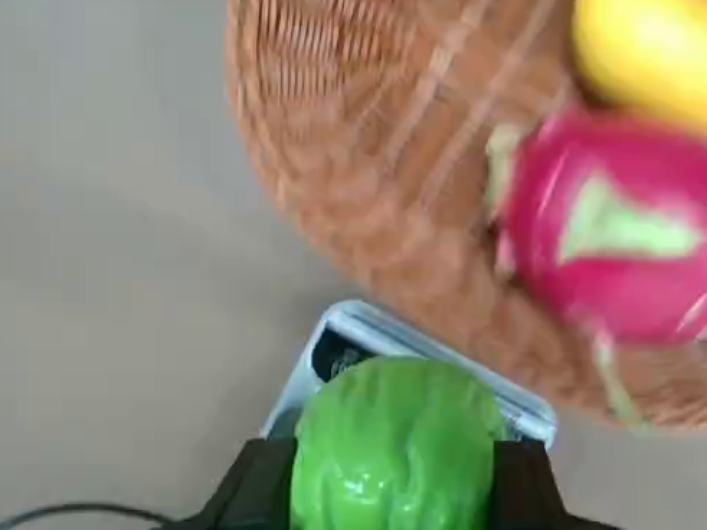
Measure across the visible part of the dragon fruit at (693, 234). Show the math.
Physical span ≈ 7.9 cm
Opposite edges: (678, 342), (706, 141)
Apparent span = √((706 − 678)² + (342 − 141)²) = 203 px
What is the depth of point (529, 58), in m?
0.296
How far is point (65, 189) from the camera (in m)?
0.318
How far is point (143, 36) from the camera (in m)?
0.307
